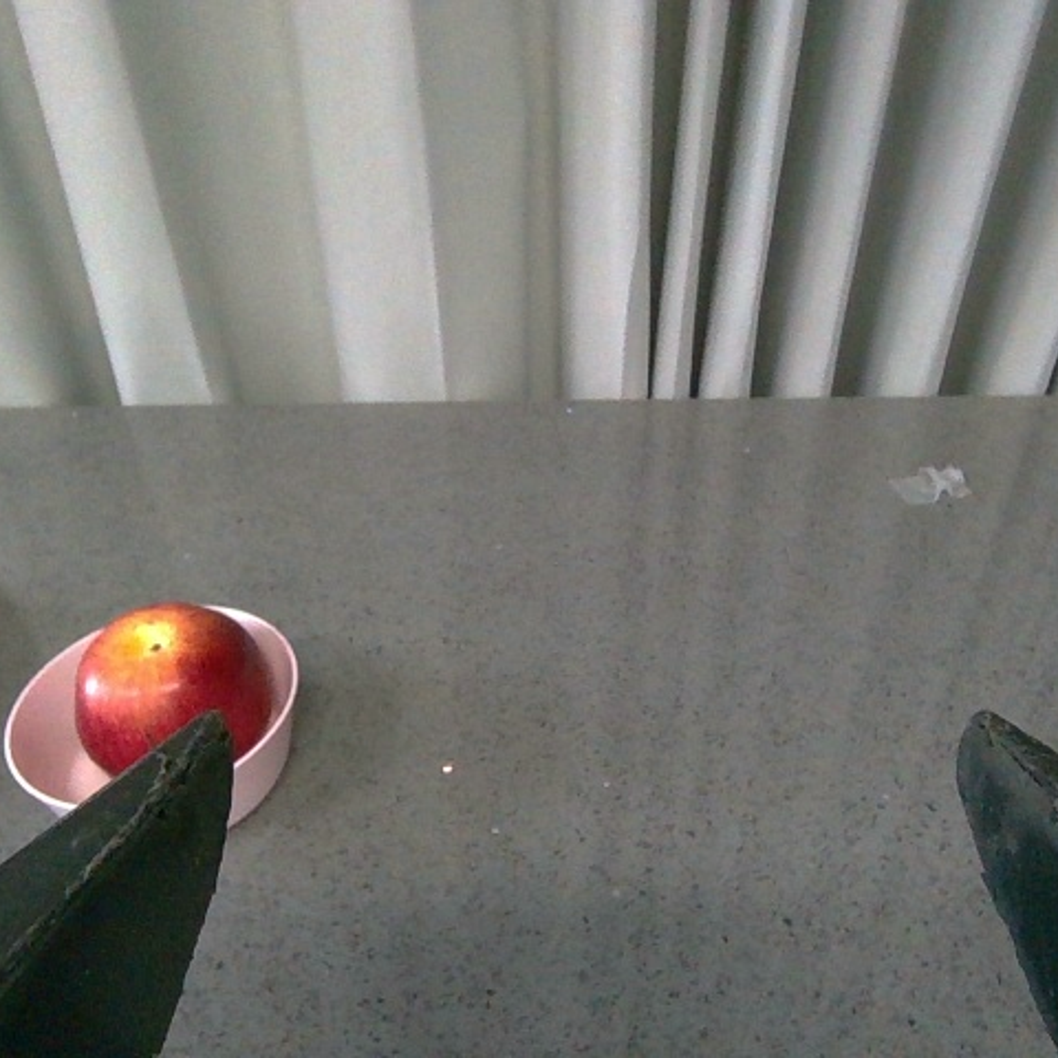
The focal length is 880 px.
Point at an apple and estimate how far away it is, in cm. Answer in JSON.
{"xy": [166, 662], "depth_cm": 34.0}
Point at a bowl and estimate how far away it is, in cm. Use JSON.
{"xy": [45, 754], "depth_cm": 36.9}
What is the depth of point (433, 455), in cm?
65.2
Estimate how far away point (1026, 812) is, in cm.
8.8
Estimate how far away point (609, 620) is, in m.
0.485
